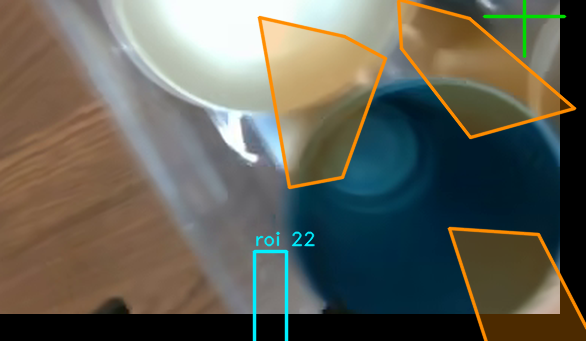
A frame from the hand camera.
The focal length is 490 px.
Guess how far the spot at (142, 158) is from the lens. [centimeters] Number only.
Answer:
37.4
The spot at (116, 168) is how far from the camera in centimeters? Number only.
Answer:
37.6
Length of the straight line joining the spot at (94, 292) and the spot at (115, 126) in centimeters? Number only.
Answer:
14.4
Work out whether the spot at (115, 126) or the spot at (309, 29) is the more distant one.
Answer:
spot at (115, 126)
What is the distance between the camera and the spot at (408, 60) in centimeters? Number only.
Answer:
35.4
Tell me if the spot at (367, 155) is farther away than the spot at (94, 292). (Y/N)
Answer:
N
